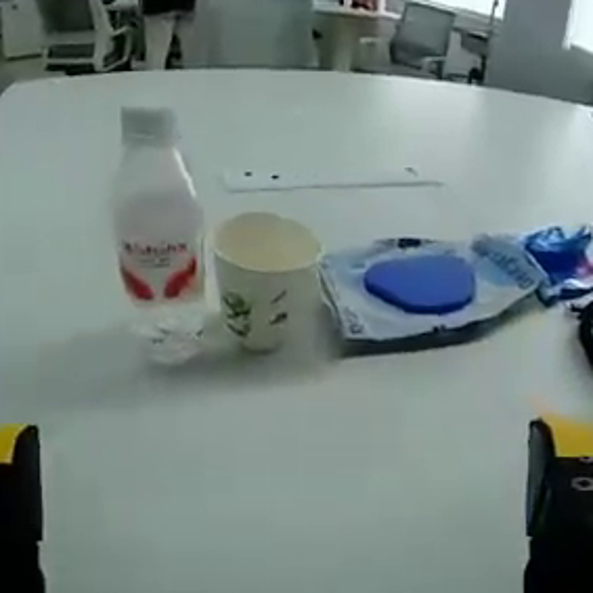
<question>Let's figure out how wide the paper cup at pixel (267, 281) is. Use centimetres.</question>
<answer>6 cm.</answer>
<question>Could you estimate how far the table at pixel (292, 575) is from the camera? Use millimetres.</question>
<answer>180 mm.</answer>
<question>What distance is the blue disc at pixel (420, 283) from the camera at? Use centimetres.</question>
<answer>37 cm.</answer>
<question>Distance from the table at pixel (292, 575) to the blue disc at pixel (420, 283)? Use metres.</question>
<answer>0.26 m.</answer>
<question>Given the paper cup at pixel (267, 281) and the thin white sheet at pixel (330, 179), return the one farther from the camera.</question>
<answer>The thin white sheet.</answer>
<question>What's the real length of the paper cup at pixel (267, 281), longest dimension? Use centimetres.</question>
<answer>10 cm.</answer>
